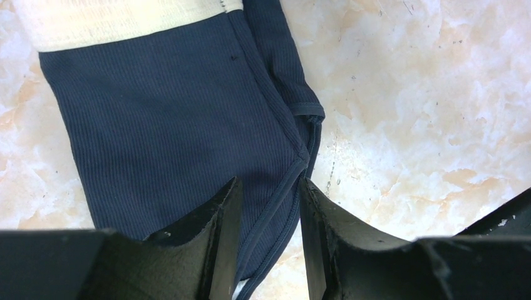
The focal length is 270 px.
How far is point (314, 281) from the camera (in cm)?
9.2
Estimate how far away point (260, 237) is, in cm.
19.2
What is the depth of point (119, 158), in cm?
17.3
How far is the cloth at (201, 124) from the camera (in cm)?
17.5
